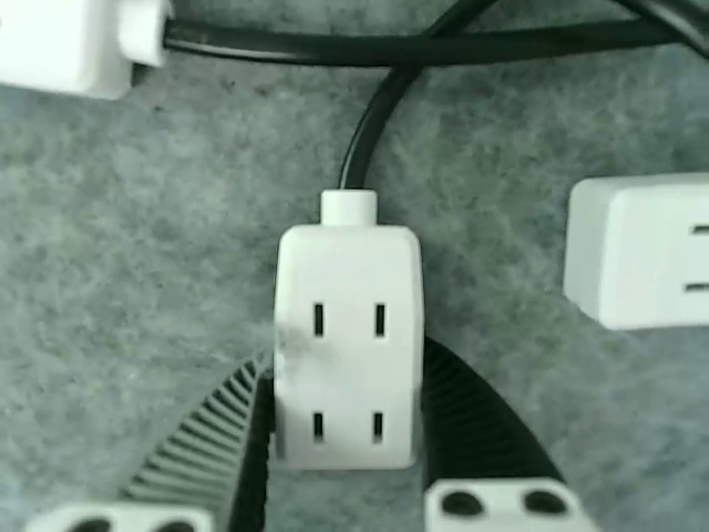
> i need the depth for the white outlet socket at (349, 334)
99 mm
> So how far away from us is the point at (430, 163) in this picture?
114 mm
> From this vantage point, how far off is the point at (237, 310)?
120 mm
> Tell me how far it is between the white outlet socket at (349, 334) and the point at (237, 310).
35 mm
> The point at (641, 269) is how far from the camera?
104 mm
> Please tell me the depth of the point at (445, 406) as seen from the camera.
97 mm
> How far are the point at (641, 269) and the point at (121, 252) from each other?
113 mm
